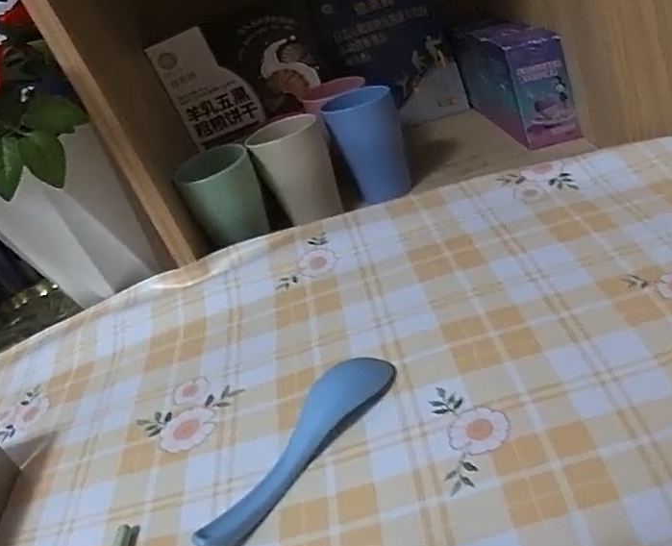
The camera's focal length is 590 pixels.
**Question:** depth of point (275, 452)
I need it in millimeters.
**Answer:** 305 millimeters

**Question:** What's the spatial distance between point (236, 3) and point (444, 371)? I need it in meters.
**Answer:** 0.601 meters

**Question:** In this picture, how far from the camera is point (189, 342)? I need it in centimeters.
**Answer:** 43.1 centimeters

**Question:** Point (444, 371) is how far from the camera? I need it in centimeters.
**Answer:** 32.0 centimeters

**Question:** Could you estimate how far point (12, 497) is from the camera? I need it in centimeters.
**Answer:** 33.8 centimeters

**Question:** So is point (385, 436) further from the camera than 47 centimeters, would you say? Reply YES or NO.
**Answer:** NO

